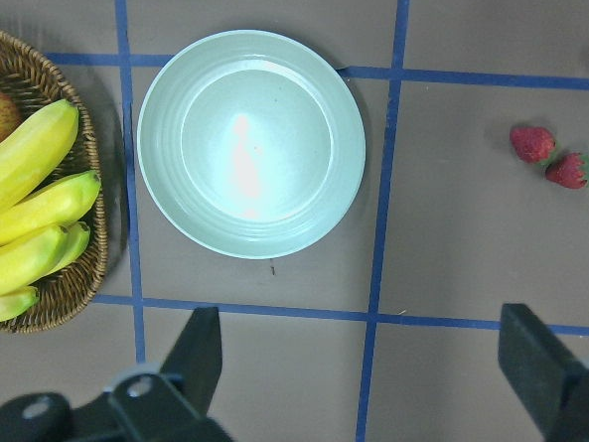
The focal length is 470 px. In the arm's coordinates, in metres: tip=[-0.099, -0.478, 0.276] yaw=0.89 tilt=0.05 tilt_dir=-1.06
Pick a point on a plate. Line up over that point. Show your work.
Plate: at (250, 131)
Spot straight below the gripper: (350, 173)
Gap right in the image ~ -0.089 m
Gap up in the image ~ 0.036 m
Image right, in the arm's axes = (cos(yaw), sin(yaw)) = (cos(0.89), sin(0.89)) = (0.629, 0.777)
Image up, in the arm's axes = (-sin(yaw), cos(yaw)) = (-0.777, 0.629)
Move = gap right * image right + gap up * image up = -0.089 * (0.629, 0.777) + 0.036 * (-0.777, 0.629) = (-0.084, -0.047) m
Goal = tip + move = (-0.099, -0.478) + (-0.084, -0.047) = (-0.183, -0.525) m
Distance to move = sqrt((-0.084)**2 + (-0.047)**2) = 0.096 m
Lined up to begin with (within 0.02 m)? 0.096 >= 0.02, so no
